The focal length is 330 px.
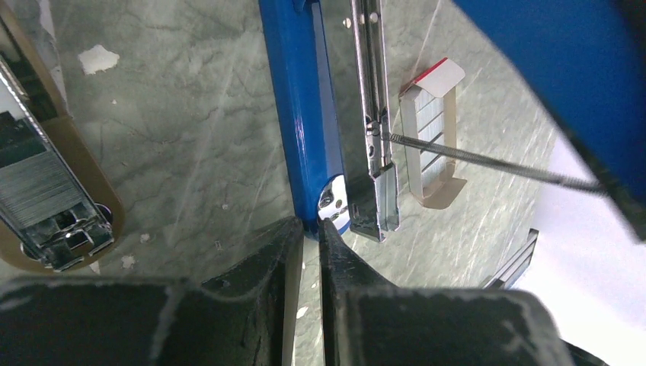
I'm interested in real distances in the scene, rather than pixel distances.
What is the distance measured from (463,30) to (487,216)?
0.220 m

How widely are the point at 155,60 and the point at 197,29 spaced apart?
0.65 inches

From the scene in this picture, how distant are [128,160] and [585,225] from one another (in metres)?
0.677

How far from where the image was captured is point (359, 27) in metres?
0.107

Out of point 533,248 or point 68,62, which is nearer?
point 68,62

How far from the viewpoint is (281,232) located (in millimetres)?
120

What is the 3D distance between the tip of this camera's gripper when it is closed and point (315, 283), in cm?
4.3

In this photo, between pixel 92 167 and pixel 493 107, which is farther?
pixel 493 107

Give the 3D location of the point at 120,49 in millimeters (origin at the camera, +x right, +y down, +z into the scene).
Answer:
(-54, -36, 87)

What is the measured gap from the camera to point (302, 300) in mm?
172

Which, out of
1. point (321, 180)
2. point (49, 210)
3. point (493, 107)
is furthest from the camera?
point (493, 107)

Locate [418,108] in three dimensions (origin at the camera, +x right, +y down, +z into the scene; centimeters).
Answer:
(5.4, -4.3, 18.4)

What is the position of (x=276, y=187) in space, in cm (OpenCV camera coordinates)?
(-1.9, 0.1, 13.9)

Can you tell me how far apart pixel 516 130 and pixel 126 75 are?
368 millimetres

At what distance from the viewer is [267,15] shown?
11.1cm

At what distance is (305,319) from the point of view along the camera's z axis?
0.585ft

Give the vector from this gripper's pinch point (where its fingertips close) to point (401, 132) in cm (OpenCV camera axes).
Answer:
(5.2, -4.8, 4.3)

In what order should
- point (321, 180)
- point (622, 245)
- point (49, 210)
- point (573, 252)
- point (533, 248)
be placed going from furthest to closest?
point (533, 248) → point (573, 252) → point (622, 245) → point (321, 180) → point (49, 210)

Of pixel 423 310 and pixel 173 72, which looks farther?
pixel 173 72

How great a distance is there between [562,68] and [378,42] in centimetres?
6.4

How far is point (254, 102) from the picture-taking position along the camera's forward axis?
120 mm

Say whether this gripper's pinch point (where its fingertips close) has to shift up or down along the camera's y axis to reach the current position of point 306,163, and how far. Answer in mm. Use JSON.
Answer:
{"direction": "up", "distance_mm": 26}

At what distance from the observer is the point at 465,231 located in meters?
0.319

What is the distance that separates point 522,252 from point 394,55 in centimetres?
52.2

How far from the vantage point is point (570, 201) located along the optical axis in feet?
1.825

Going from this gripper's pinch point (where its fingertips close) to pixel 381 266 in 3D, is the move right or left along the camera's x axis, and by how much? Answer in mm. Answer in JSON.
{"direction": "right", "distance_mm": 46}

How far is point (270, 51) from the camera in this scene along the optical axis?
11.6 cm
